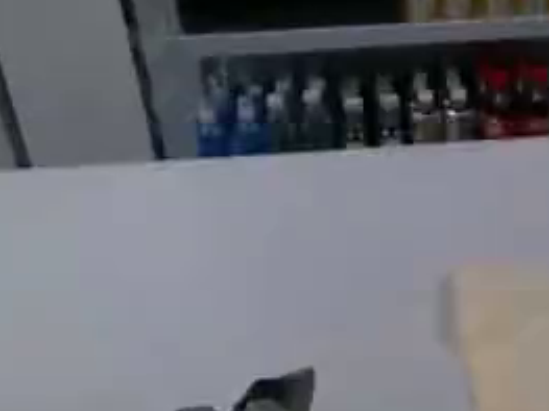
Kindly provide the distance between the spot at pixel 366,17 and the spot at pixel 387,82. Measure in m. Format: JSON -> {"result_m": 0.202}
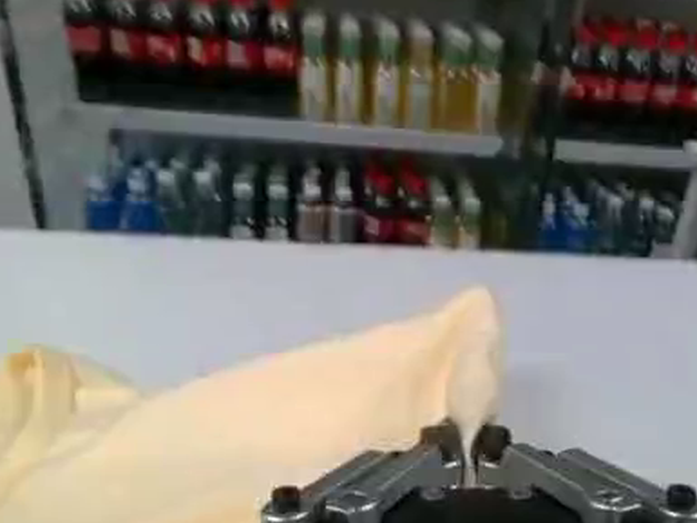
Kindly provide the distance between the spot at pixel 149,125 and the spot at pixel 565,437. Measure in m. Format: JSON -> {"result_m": 1.109}
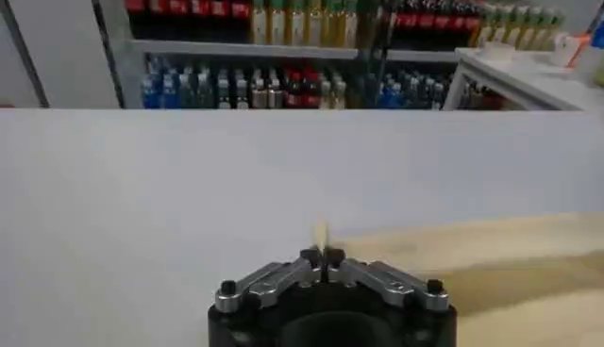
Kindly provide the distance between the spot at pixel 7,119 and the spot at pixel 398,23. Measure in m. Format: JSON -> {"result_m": 1.291}
